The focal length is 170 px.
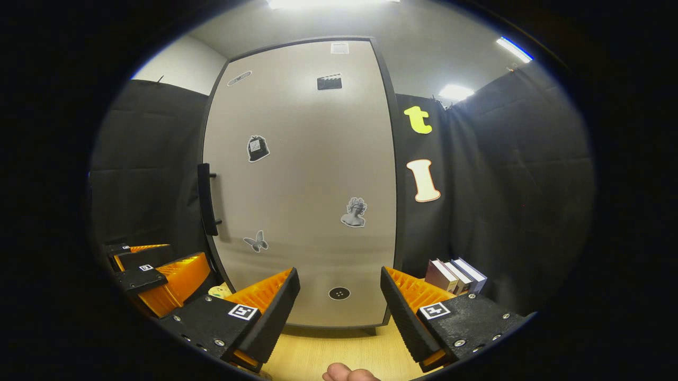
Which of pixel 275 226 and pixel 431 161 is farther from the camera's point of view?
pixel 431 161

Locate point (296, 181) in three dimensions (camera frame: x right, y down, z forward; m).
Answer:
(-0.074, -0.026, 0.279)

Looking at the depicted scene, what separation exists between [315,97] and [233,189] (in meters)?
0.251

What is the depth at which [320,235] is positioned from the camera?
286 millimetres

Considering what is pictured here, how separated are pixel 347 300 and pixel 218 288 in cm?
65.7

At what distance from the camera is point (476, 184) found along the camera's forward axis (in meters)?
0.774

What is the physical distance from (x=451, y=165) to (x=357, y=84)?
1023 mm

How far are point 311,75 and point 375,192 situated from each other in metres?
0.293

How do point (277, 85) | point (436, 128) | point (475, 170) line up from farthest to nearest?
point (436, 128) → point (475, 170) → point (277, 85)

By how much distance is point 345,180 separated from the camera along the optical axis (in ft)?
0.919

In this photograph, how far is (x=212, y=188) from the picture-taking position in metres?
0.277

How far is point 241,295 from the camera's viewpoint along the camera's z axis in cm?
8.0

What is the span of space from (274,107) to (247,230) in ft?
0.903

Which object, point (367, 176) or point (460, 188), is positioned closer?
point (367, 176)

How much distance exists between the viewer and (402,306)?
0.078 metres

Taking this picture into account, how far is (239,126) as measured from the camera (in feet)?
0.878

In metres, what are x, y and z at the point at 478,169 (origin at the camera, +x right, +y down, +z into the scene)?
(0.833, -0.172, 0.765)

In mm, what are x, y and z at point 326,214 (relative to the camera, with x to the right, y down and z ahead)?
(-23, 38, 283)

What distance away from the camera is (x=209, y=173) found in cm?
25.0

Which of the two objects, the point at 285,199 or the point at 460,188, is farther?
the point at 460,188

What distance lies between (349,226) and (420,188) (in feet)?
2.976

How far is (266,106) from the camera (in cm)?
26.5

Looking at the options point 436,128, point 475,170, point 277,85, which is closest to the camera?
point 277,85
